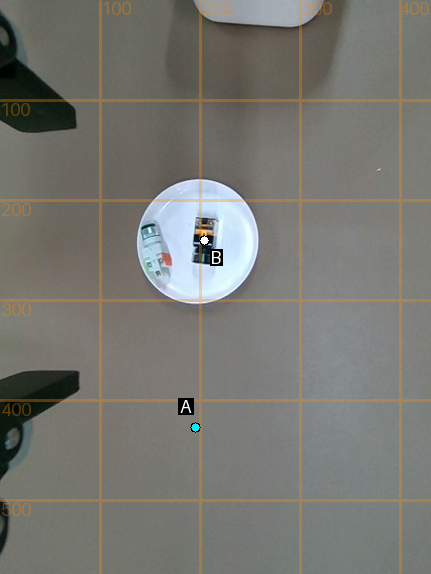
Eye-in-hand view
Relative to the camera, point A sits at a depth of 61.8 cm.
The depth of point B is 59.0 cm.
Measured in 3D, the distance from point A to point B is 28.0 cm.
